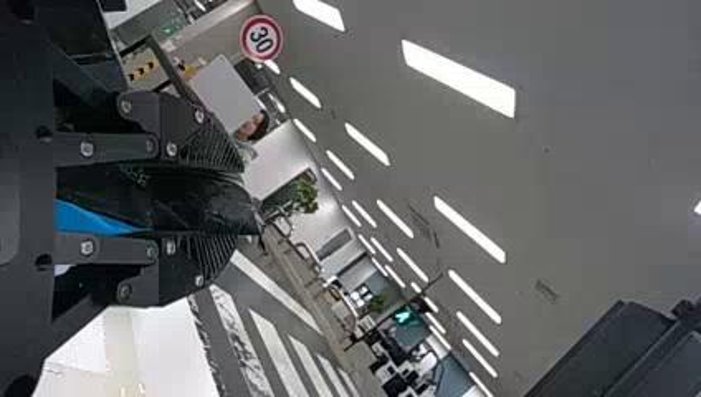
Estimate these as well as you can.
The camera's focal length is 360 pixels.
Let me know how far beyond the point at (225, 336) the point at (546, 243) sits along the viewing direction. (in centimetres)
=> 69 cm.
The point at (273, 298) or the point at (657, 320), which one's closer?
=> The point at (657, 320).
What is the distance between the point at (658, 187) and the point at (546, 243), measured point to point (centimetres)?
=> 146 cm.
Depth-wise, how much farther is the point at (379, 19) than the point at (658, 187) (centimetres)?
=> 138 cm.
